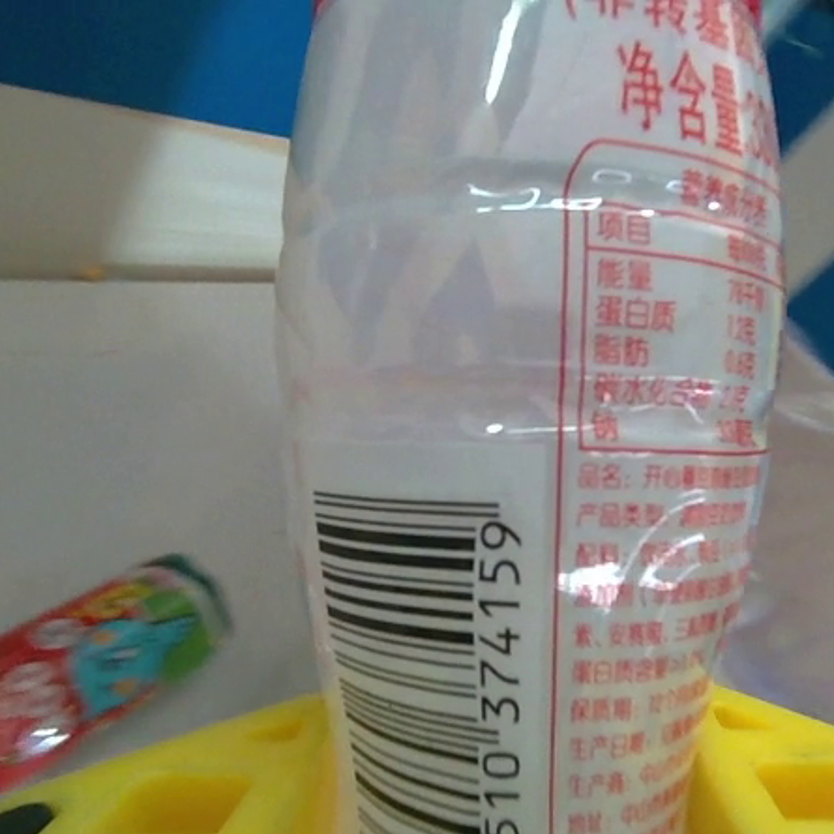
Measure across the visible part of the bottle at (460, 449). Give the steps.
Physical span ≈ 4.2 cm
Edge pixels: (291, 449), (765, 449)
Span in pixels = 765 − 291 = 474 px
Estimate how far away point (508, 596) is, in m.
0.05
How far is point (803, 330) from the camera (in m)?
0.76
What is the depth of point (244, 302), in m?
0.61
